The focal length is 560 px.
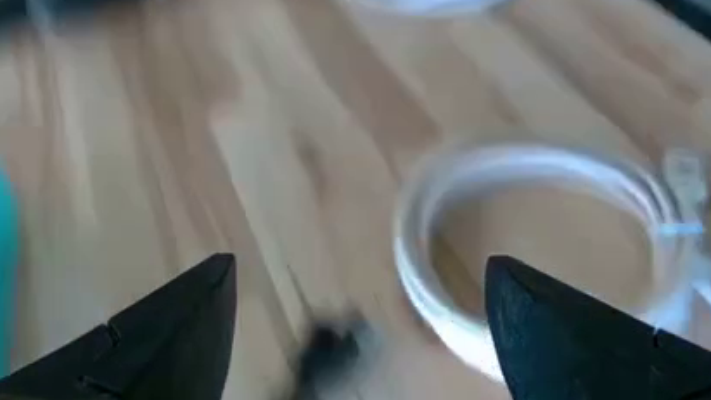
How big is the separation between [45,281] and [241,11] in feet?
0.894

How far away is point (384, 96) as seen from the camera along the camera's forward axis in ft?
1.280

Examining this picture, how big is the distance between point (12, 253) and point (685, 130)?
1.378 ft

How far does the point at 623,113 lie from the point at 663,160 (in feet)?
0.135

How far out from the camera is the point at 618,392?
0.070m

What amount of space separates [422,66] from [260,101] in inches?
4.70

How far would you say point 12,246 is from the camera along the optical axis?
1.129ft

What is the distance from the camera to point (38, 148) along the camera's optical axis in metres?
0.401

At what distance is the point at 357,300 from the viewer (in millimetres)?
300

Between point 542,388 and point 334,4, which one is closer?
point 542,388

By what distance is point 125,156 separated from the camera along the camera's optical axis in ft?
1.264

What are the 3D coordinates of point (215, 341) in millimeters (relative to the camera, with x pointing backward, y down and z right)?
(-91, 23, -23)

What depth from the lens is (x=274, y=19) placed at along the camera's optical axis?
1.513 feet

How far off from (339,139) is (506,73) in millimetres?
124

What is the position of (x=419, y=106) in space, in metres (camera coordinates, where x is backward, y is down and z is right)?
(-0.380, -0.063, 0.042)

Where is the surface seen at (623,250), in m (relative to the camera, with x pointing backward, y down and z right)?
(-0.300, 0.026, 0.139)

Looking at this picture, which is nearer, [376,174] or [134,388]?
[134,388]

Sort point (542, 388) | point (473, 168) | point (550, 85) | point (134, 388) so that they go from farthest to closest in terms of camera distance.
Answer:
point (550, 85), point (473, 168), point (542, 388), point (134, 388)

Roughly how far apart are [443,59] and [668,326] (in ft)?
0.734

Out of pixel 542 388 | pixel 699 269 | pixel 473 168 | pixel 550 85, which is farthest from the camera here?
pixel 550 85

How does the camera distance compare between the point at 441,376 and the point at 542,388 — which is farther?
the point at 441,376

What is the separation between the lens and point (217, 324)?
0.092 metres

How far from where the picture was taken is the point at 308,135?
0.376 meters
